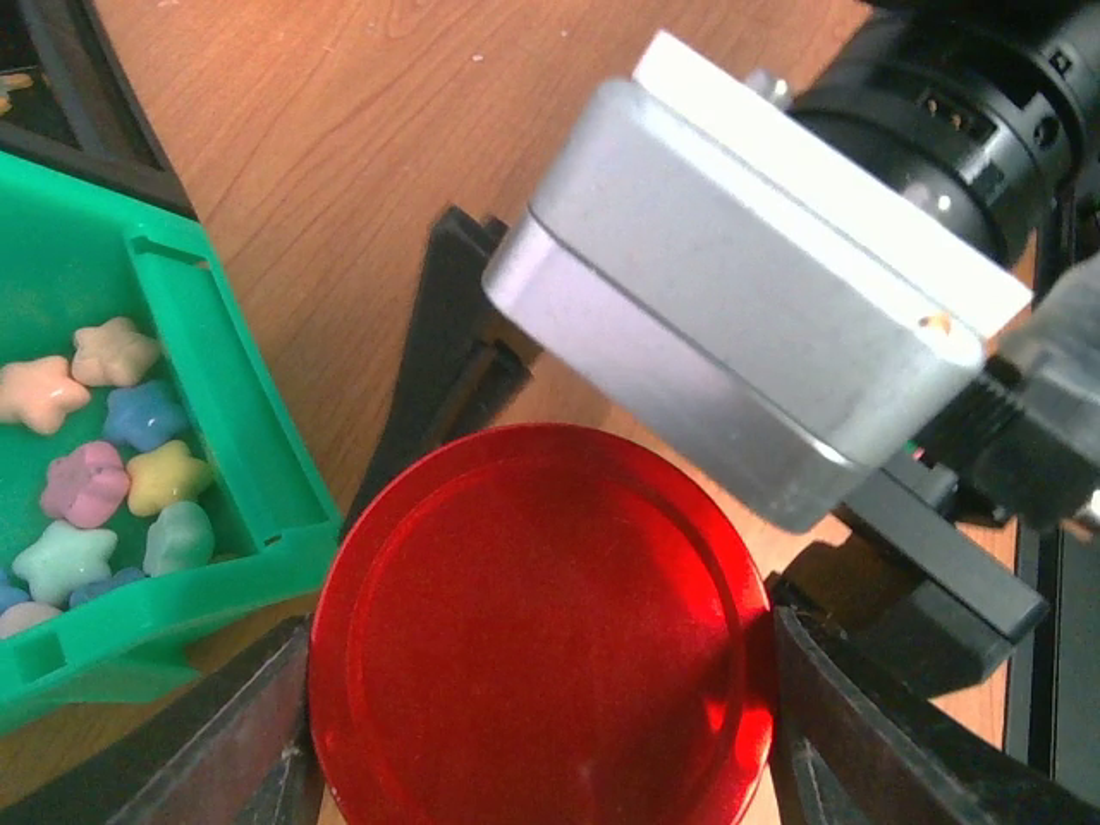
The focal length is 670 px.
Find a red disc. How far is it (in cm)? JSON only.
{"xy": [540, 652], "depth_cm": 8.7}
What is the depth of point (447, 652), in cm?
8.6
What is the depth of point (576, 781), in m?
0.08
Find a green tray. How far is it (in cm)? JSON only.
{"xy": [90, 256], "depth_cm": 17.6}
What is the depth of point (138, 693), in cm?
15.8
